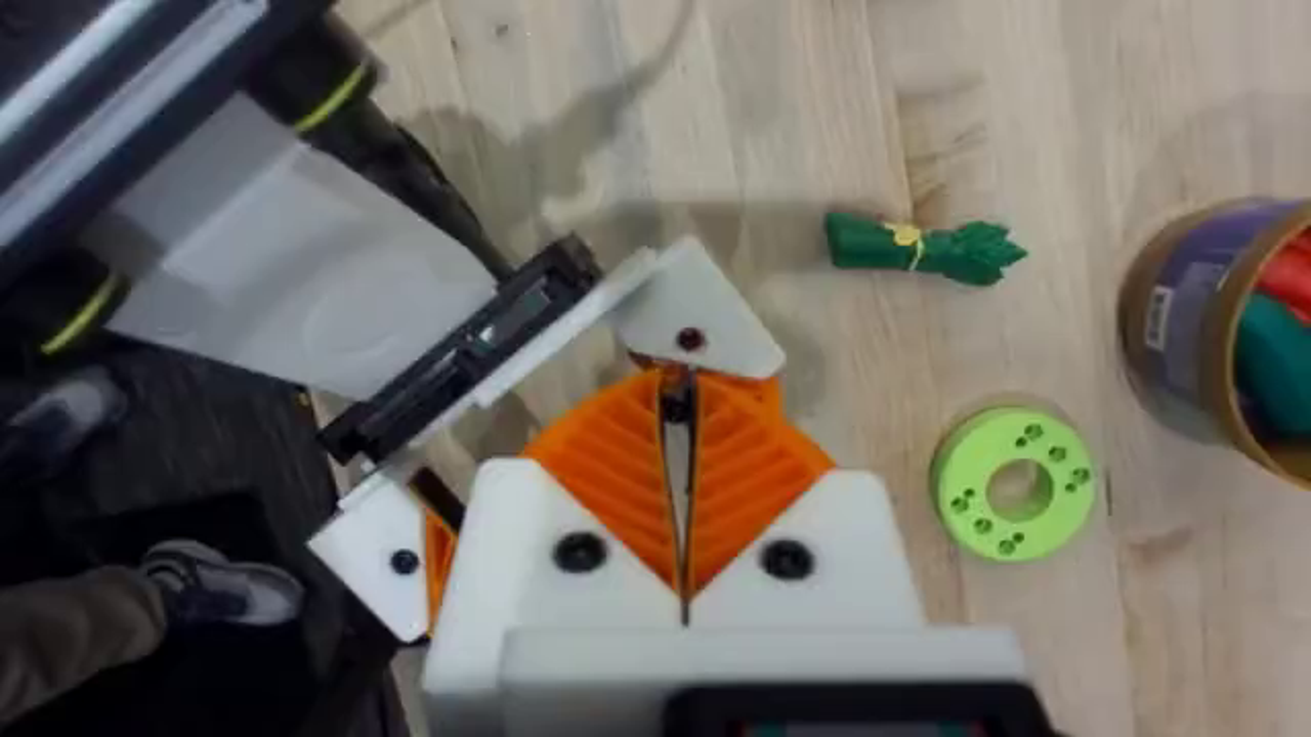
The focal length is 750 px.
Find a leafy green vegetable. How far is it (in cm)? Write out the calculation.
Pixel: (922, 246)
Edge pixels: (829, 244), (1025, 256)
Span in the image = √((1025 − 829)² + (256 − 244)²) = 196 px
Physical span ≈ 10.0 cm
Depth = focal length × physical span / span in the image = 750 × 10.0 / 196 = 38.3 cm
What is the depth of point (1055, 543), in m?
0.426
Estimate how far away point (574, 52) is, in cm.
40.2
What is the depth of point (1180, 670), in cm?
46.1
